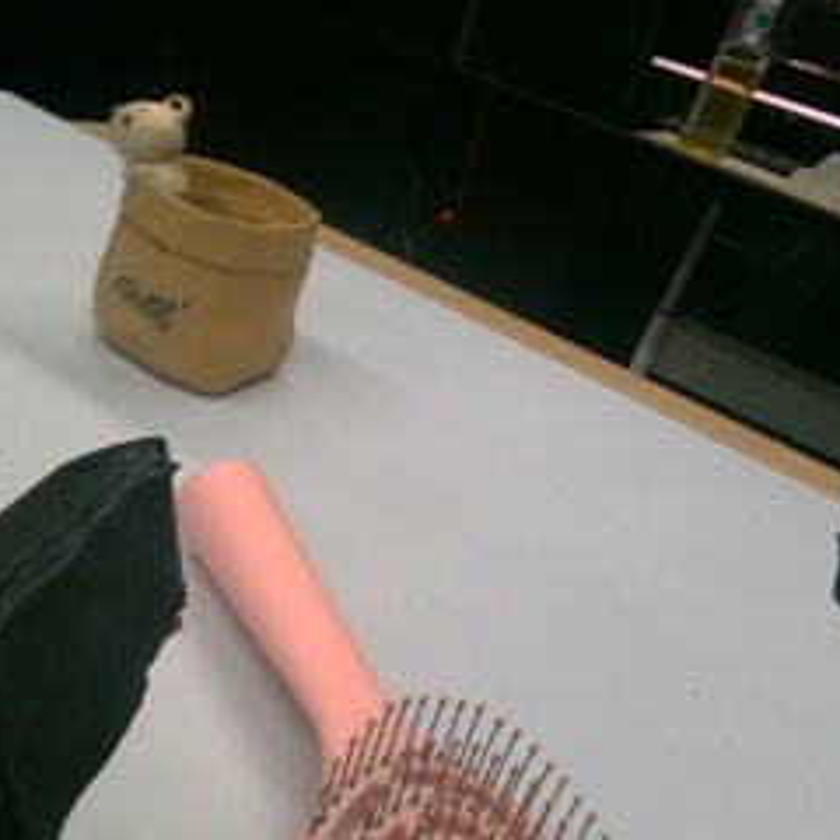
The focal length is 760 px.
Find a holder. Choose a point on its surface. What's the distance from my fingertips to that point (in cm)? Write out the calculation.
Where the fingertips would meet: pixel (506, 464), depth ~ 11.2 cm
Holder: pixel (201, 278), depth ~ 29.0 cm
Ahead = object depth - fingertip depth = 29.0 - 11.2 = 17.8 cm
Right of the fingertips ~ -10.2 cm
Down from the fingertips ~ -6.1 cm
Distance = sqrt(ahead**2 + right**2 + down**2) = sqrt(17.8**2 + (-10.2)**2 + (-6.1)**2) = 21.4 cm
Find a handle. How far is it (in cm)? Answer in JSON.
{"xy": [271, 593], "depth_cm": 20.0}
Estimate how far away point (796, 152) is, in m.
1.478
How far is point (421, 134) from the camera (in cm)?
175.5
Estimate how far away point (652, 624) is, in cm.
27.5
